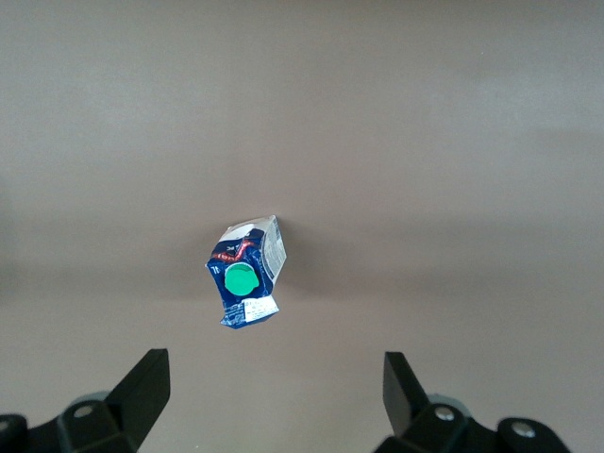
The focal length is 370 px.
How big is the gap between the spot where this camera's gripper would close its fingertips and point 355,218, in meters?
0.405

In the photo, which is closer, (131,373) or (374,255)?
(131,373)

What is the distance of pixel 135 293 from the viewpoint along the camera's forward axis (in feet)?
1.893

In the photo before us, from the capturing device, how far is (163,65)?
0.506m

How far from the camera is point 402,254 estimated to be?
564 mm

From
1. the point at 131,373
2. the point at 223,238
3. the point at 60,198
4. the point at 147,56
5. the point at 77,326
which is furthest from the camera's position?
the point at 77,326

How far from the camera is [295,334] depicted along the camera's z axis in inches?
23.35

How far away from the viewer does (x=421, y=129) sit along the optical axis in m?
0.525

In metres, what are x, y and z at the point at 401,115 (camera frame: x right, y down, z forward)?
(0.139, -0.161, 0.521)

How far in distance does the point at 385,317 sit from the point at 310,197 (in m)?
0.229

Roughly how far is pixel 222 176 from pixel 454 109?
34.9cm

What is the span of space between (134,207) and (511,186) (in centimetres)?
56.7

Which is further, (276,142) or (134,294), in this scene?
(134,294)

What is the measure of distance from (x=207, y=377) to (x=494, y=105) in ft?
2.024

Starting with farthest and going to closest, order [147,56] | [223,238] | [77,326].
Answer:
[77,326] > [147,56] > [223,238]

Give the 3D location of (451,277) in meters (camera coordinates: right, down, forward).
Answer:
(0.232, 0.079, 0.573)

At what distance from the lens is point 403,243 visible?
561 mm

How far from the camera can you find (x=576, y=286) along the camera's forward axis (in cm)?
57.6

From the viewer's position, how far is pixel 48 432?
10.5 centimetres

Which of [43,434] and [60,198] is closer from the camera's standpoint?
[43,434]

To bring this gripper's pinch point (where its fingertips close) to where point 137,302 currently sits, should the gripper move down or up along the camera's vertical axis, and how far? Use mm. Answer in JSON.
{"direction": "down", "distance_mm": 59}

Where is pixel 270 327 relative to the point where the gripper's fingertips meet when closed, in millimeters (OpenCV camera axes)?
(-44, 102, 427)

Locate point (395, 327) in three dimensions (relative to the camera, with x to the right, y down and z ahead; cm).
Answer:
(14.8, 16.0, 59.0)

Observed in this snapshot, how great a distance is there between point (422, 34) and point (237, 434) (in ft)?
2.296

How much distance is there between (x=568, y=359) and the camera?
603mm

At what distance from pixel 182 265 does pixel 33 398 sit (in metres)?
0.361

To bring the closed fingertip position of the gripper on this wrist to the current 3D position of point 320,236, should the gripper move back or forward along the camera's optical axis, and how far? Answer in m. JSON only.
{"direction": "forward", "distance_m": 0.394}
